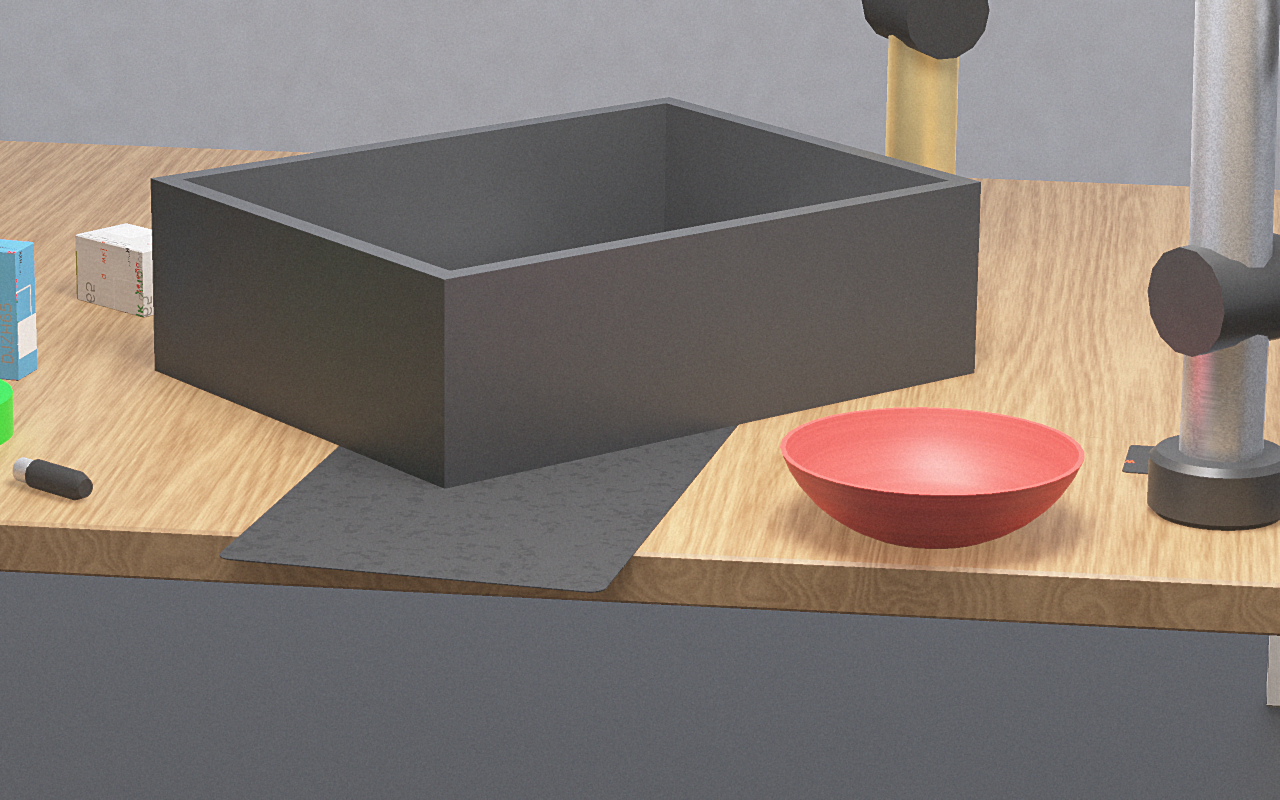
Which of the box at (116, 269) and the plug at (53, 478) is at the greater distance from the camera?
=> the box
What distance is the surface at (456, 426) from the camera at? A rough figure will do.
=> around 2.4 metres
Quick one: the surface at (996, 677) or the bowl at (931, 466), which is farther out from the camera?
=> the surface at (996, 677)
The box at (116, 269) and the plug at (53, 478): distance? A rough figure will do.
=> around 0.4 metres
The surface at (567, 460) is less than 1 metre from camera, true? (yes/no)
=> no
Length of the straight line joining the surface at (499, 254) and the bowl at (931, 466)? A rough figure will do.
=> around 0.5 metres
Report the depth value at the surface at (783, 367). A rough figure will do.
=> around 2.5 metres
Depth of the surface at (416, 289) from the viewer? A rough figure will do.
=> around 2.4 metres
